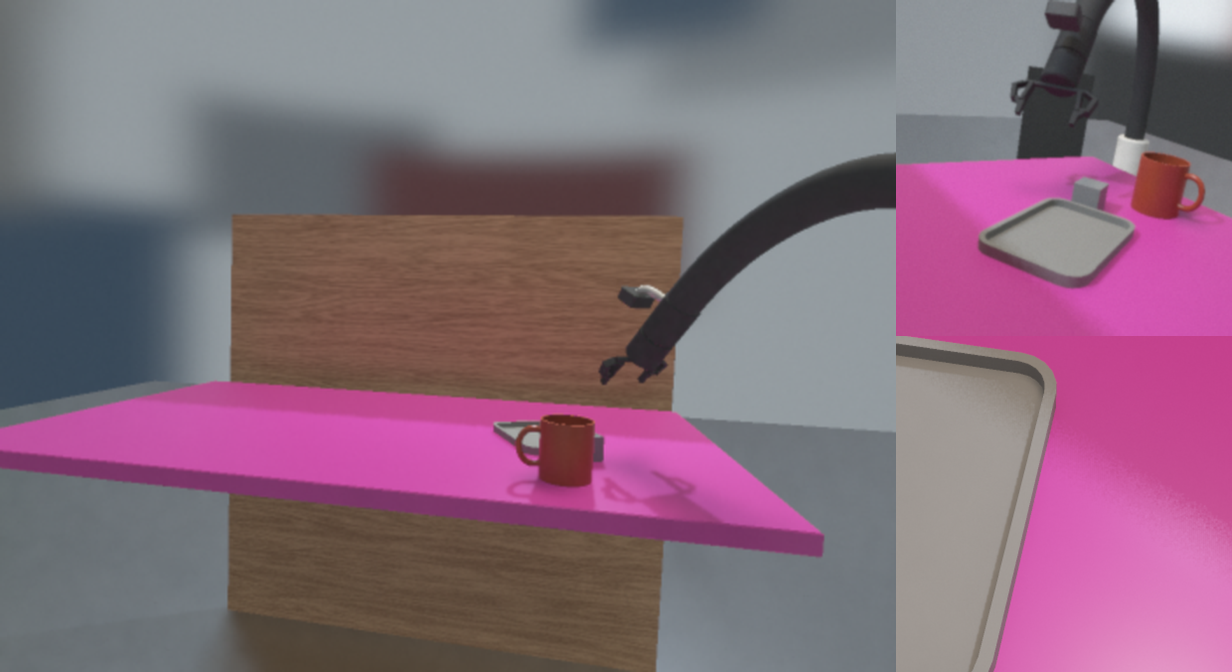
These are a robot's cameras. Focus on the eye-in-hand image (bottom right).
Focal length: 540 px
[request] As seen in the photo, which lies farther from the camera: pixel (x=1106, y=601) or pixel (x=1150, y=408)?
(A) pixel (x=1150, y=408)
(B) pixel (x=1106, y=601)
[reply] A
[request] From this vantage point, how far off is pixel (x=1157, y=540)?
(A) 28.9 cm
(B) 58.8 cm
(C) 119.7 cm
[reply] A
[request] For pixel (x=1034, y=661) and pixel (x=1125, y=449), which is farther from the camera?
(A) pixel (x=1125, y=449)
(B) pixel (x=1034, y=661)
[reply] A
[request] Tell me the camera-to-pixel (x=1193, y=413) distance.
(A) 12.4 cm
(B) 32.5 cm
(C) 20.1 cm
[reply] B
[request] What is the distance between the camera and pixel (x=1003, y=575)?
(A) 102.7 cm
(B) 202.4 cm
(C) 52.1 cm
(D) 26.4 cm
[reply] D
